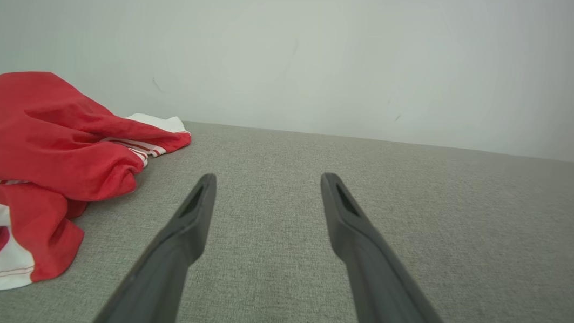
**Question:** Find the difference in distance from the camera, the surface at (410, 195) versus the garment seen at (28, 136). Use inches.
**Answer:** 4.5 inches.

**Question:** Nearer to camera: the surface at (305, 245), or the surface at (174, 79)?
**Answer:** The surface at (305, 245).

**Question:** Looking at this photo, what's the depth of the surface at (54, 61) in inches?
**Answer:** 20.9 inches.

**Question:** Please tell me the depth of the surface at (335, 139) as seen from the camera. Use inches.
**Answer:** 17.0 inches.

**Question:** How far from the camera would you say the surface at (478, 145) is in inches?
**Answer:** 25.9 inches.

